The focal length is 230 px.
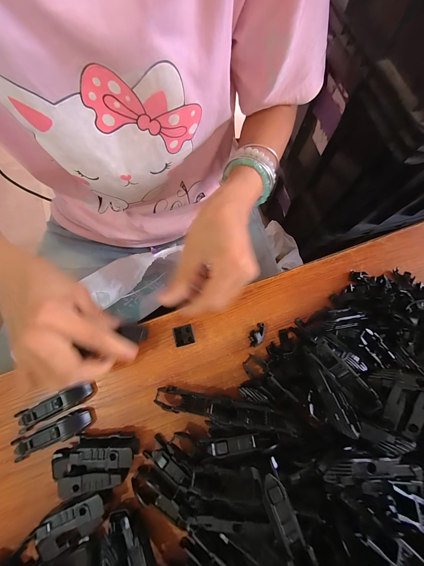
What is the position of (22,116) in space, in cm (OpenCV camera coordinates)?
(-15.4, -13.6, 18.7)

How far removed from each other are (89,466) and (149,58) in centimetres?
32.3

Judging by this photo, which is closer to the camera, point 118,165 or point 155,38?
point 155,38

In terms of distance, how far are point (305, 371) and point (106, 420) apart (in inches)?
7.76

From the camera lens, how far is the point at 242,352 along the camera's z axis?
0.24m

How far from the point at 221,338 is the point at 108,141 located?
223 millimetres

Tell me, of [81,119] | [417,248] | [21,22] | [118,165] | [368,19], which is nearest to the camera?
[21,22]

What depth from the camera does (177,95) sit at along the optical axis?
18.9 centimetres

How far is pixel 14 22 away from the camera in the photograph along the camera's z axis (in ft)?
0.45

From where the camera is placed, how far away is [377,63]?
33.7cm

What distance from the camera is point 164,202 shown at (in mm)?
326

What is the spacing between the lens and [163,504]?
19.9cm

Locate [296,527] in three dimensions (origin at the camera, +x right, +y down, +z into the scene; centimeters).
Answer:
(5.7, 16.6, 15.6)

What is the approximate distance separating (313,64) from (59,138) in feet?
0.85

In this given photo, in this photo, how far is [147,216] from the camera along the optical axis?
335 millimetres

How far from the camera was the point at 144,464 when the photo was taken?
216 millimetres

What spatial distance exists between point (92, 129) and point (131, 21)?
86 millimetres

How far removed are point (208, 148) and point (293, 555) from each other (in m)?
0.40

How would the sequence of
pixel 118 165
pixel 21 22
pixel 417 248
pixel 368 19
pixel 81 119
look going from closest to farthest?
pixel 21 22
pixel 81 119
pixel 118 165
pixel 417 248
pixel 368 19

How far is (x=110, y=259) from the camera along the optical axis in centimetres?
41.4

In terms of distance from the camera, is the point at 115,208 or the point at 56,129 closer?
the point at 56,129

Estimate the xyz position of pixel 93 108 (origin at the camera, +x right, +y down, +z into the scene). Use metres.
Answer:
(-0.099, -0.145, 0.192)
